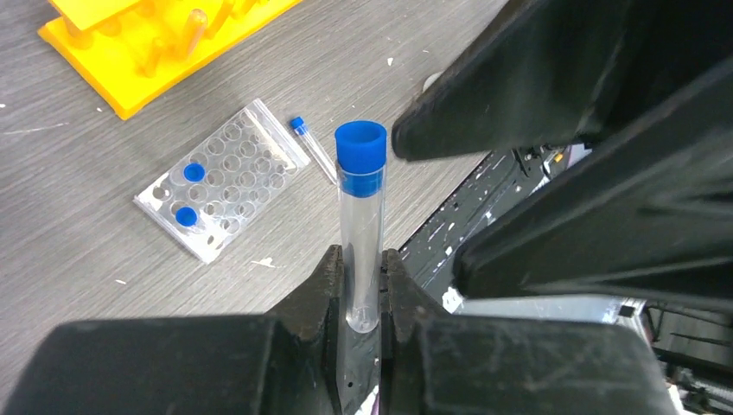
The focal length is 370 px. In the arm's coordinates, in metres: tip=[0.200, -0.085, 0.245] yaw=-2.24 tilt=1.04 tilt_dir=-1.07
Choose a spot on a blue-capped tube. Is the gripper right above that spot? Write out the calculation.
Blue-capped tube: at (360, 134)
Spot straight below the gripper: (360, 254)
Offset right in the image ≈ -0.033 m
Offset up in the image ≈ 0.034 m
Image right, in the arm's axes = (cos(yaw), sin(yaw)) = (cos(-2.24), sin(-2.24)) = (-0.620, -0.784)
Image up, in the arm's axes = (-sin(yaw), cos(yaw)) = (0.784, -0.620)
Move = offset right · image right + offset up · image up = -0.033 · (-0.620, -0.784) + 0.034 · (0.784, -0.620) = (0.047, 0.005) m
Goal = tip + move = (0.200, -0.085) + (0.047, 0.005) = (0.247, -0.080) m
Distance to move = √(0.047² + 0.005²) = 0.047 m
Lined up (within 0.02 m)? 0.047 ≥ 0.02, so no
